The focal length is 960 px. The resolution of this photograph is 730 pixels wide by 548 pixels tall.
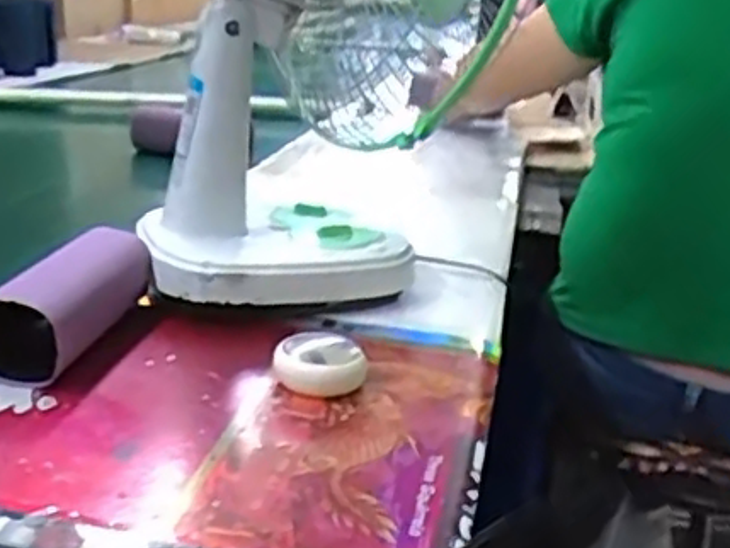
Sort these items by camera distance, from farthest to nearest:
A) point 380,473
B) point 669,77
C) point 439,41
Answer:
point 669,77
point 439,41
point 380,473

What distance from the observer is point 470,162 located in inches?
62.06

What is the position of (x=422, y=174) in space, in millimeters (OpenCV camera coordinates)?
(91, -156, 1498)

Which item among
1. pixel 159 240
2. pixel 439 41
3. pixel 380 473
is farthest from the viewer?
pixel 439 41

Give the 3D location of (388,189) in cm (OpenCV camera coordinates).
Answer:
(3.7, -12.9, 146.8)

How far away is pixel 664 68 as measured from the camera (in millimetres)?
1018

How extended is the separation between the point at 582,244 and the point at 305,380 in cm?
50.0

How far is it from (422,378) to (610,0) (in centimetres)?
60.3

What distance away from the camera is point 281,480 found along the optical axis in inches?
21.43

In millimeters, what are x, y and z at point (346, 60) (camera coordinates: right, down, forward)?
(-16, -184, 827)

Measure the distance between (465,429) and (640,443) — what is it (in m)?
0.506

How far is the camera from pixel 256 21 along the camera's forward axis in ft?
2.456

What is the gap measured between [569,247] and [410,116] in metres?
0.250

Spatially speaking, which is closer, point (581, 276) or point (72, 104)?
point (581, 276)

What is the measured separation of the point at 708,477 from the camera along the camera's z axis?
3.366 feet

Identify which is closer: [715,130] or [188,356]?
[188,356]

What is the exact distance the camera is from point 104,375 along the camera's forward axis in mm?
651

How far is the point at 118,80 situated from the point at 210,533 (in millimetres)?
2010

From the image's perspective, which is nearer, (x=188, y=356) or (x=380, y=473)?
(x=380, y=473)

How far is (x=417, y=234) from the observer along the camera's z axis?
1542 mm

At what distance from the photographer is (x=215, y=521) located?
0.499 meters

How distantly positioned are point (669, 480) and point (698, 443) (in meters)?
0.056

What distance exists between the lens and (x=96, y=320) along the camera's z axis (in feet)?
2.243
